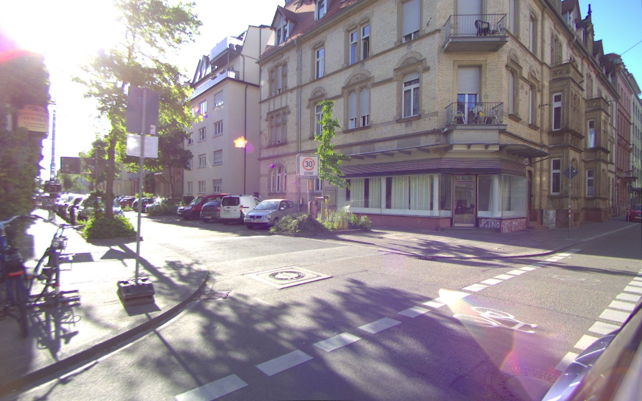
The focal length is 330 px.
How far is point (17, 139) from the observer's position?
28.5ft

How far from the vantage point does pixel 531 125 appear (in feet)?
58.2

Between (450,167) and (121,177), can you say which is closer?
(450,167)

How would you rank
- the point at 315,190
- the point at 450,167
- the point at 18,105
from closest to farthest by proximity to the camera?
the point at 18,105 → the point at 450,167 → the point at 315,190

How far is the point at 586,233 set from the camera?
49.9 feet

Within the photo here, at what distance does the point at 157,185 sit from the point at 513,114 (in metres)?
48.4

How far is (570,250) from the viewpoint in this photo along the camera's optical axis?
406 inches

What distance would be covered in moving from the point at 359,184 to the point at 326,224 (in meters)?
6.40

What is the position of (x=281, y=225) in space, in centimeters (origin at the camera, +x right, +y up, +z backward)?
(-147, -115, -1393)

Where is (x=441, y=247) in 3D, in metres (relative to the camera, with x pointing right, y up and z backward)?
(3.89, -1.52, -10.38)

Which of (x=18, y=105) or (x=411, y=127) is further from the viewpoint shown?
(x=411, y=127)

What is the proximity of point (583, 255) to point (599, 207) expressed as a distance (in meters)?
20.9

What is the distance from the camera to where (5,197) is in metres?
7.05

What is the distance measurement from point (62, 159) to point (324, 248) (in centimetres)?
1001

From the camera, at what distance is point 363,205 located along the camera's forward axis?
19532 mm

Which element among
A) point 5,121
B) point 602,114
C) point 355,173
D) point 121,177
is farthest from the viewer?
point 121,177

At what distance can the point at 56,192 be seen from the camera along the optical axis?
38301 mm

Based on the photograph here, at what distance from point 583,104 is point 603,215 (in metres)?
9.46

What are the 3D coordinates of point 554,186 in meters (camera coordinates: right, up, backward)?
(14.09, 0.59, -19.63)

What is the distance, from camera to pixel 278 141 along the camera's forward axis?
85.6 ft

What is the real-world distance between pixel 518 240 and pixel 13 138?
15.8m

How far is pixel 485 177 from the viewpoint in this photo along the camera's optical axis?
19.0 m

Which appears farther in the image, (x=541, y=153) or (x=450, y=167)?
(x=541, y=153)
